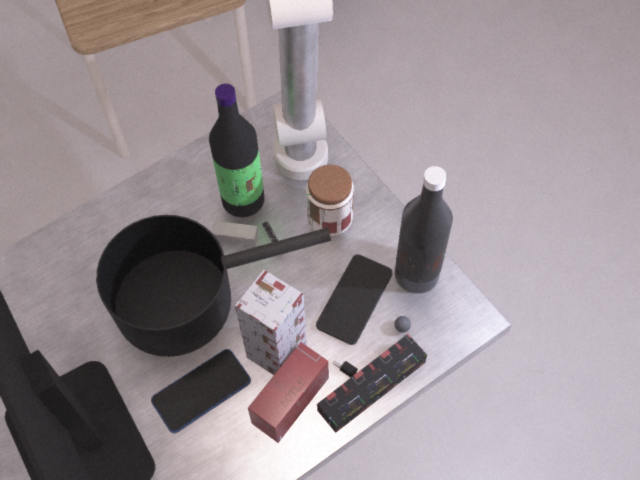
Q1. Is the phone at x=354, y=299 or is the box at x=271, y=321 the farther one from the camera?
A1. The phone

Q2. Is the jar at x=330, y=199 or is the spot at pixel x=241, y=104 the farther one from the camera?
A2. The spot at pixel x=241, y=104

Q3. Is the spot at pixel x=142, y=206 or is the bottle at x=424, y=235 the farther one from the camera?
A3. The spot at pixel x=142, y=206

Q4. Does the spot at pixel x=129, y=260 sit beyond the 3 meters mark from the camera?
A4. No

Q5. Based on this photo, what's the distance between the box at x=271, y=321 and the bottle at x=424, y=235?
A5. 0.26 meters

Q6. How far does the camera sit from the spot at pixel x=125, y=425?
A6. 1.36 meters

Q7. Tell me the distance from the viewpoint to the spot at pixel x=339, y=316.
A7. 1.44 meters

